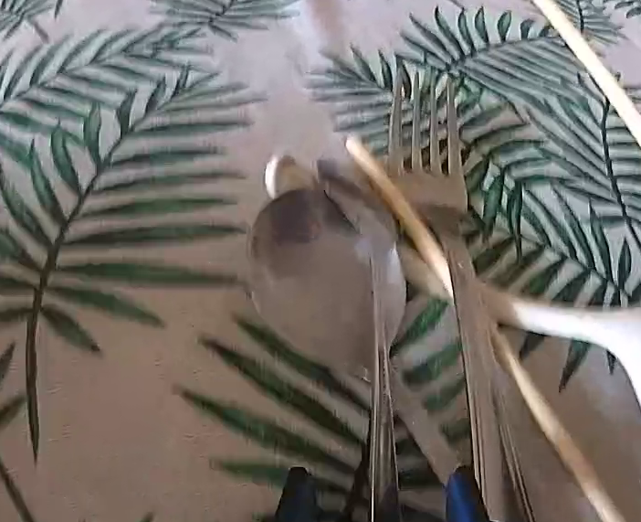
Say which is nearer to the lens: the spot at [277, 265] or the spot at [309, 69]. the spot at [277, 265]
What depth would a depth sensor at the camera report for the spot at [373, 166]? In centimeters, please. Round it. 18 centimeters
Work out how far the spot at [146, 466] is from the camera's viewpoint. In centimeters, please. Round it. 12 centimeters
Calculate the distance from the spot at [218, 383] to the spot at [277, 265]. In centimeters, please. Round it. 3 centimeters
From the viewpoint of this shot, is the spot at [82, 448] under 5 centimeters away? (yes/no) no
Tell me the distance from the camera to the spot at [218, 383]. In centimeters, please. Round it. 14 centimeters
